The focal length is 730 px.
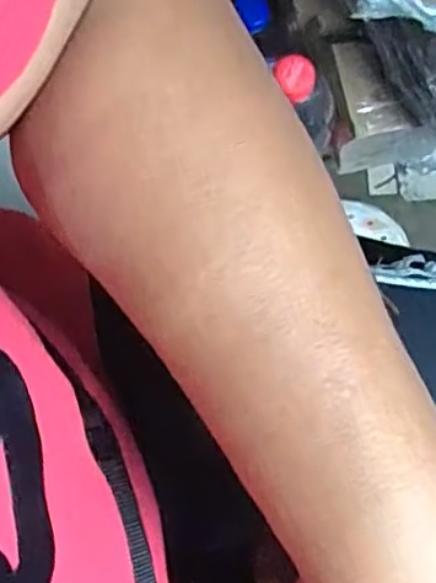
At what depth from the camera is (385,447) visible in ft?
0.668

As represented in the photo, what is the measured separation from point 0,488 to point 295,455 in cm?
7.9

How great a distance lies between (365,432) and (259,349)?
0.119 feet

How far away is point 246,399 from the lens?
0.206 m

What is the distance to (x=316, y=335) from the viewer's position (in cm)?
20.1

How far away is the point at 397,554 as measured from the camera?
0.671 feet

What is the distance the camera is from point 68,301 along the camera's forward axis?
364 mm

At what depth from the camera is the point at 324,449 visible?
0.665 ft

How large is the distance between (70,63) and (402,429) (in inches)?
5.27

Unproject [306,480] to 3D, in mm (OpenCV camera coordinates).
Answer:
(24, 51, 206)

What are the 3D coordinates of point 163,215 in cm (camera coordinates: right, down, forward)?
(-1.4, -2.0, 19.0)

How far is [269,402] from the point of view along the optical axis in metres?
0.204

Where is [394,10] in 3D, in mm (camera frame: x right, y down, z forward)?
(94, -149, 378)

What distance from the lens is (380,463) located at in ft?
0.666

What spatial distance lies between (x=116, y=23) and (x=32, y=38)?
2.3cm

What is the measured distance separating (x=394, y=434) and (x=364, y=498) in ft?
0.062

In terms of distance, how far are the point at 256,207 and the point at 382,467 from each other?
0.078 meters

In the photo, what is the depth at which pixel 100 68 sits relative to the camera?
186 millimetres
